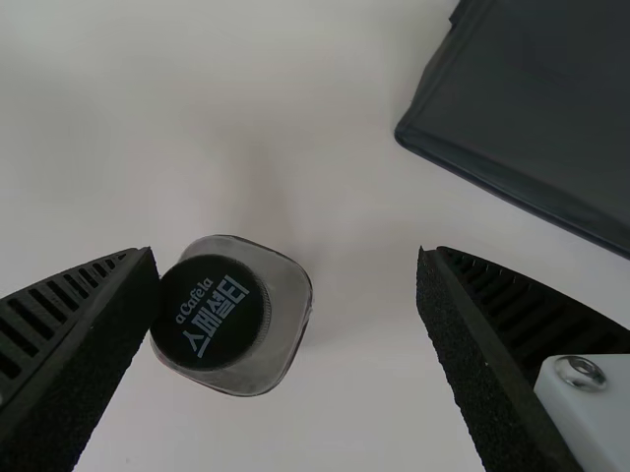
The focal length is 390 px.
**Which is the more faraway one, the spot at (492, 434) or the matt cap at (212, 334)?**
The matt cap at (212, 334)

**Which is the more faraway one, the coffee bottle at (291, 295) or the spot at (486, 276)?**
The coffee bottle at (291, 295)

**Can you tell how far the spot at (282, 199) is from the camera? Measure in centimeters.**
Approx. 30.0 centimeters

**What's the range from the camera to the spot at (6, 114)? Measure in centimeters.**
Approx. 29.7 centimeters

